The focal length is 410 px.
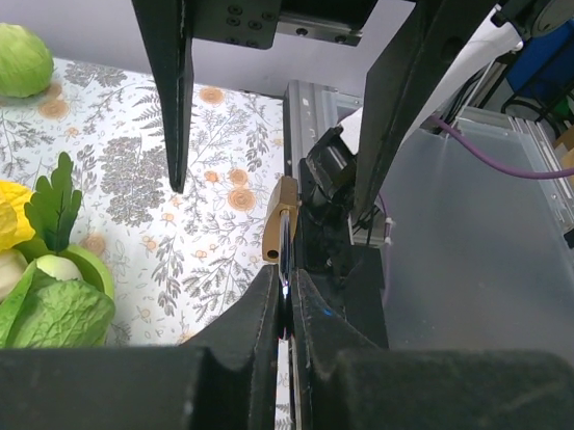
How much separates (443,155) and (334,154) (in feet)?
1.190

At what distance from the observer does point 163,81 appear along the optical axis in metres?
0.156

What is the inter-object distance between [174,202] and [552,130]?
249.1 centimetres

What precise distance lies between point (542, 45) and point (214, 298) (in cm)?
246.6

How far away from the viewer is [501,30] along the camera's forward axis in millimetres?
371

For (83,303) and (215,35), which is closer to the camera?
(215,35)

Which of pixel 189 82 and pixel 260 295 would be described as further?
pixel 189 82

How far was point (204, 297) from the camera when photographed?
0.487m

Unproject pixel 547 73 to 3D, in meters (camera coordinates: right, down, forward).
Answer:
(1.449, -0.789, 2.258)

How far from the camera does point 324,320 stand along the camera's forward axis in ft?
0.305

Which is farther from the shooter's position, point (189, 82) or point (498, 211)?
point (498, 211)

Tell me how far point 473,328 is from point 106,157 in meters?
0.563

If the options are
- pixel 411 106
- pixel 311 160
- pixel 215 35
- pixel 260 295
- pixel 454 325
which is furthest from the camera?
pixel 454 325

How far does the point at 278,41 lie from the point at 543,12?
43.6 centimetres

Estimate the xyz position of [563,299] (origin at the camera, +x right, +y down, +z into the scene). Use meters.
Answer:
(0.439, 0.135, 0.634)

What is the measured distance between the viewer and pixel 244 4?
0.574 feet

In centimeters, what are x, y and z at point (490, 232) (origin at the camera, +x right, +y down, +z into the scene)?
(34.0, 2.9, 67.6)

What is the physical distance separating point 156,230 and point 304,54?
0.410 m

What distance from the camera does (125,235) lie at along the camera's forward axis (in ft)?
1.664

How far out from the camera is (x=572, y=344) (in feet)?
1.935

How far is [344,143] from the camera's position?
478 millimetres

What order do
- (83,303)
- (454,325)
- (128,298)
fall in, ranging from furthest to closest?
1. (454,325)
2. (128,298)
3. (83,303)

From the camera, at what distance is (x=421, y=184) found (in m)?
0.698
